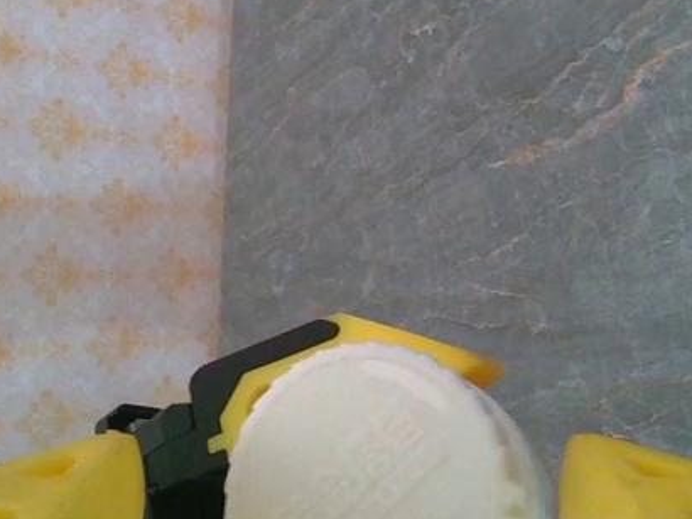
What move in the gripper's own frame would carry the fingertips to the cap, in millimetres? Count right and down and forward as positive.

[4, 5, -1]

